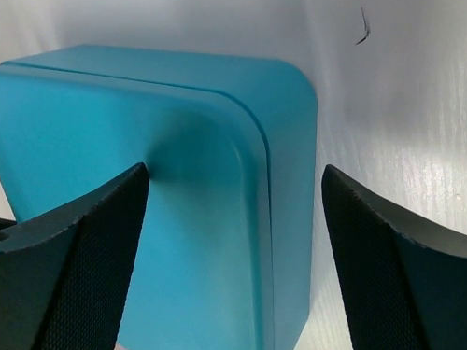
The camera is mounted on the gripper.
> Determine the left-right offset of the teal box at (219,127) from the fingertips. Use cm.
left 0.5
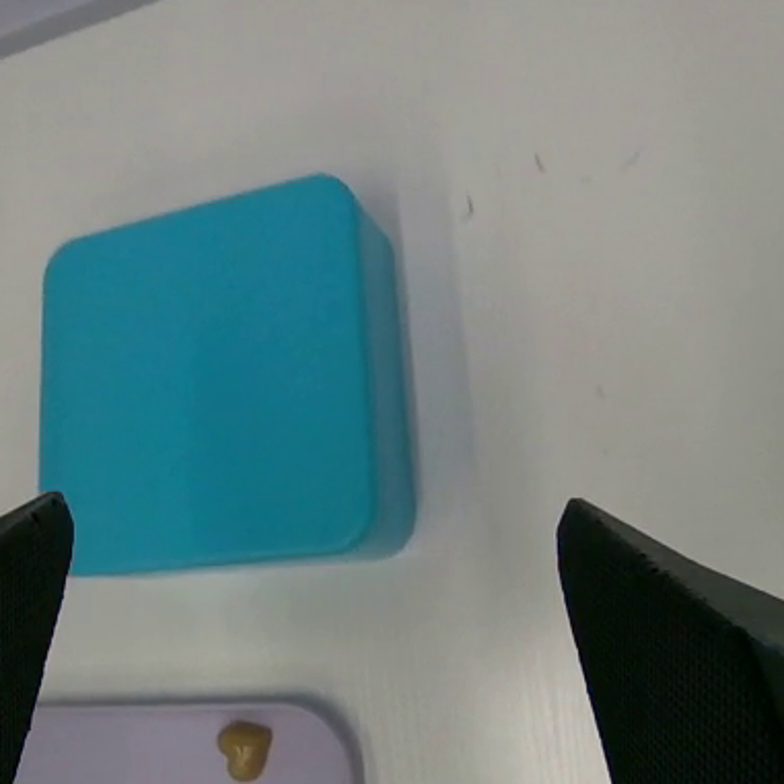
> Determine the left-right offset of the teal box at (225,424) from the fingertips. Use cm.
left 4.5
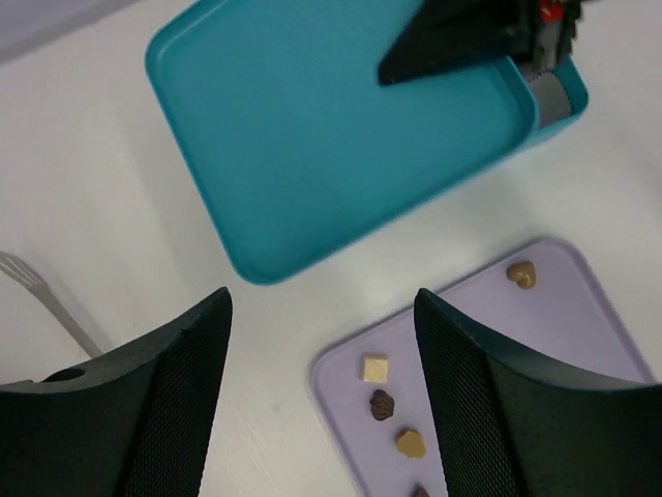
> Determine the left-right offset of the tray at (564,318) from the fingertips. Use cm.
right 24.2
